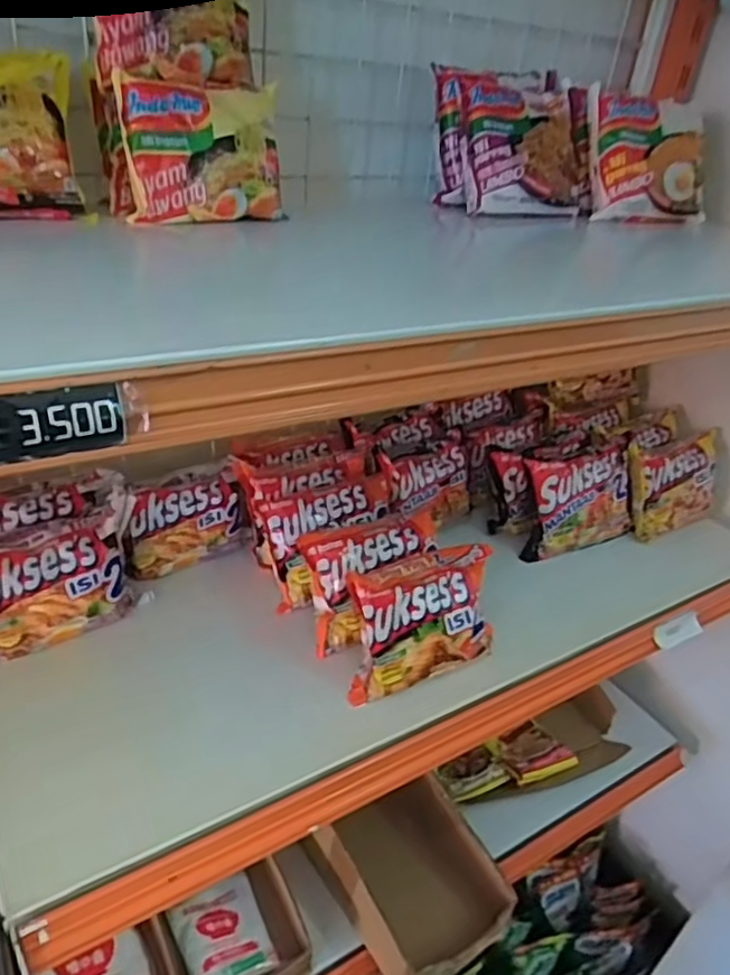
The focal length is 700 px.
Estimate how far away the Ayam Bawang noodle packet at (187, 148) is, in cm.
54.5
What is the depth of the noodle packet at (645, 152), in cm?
78.4
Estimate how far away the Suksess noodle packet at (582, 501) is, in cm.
84.7
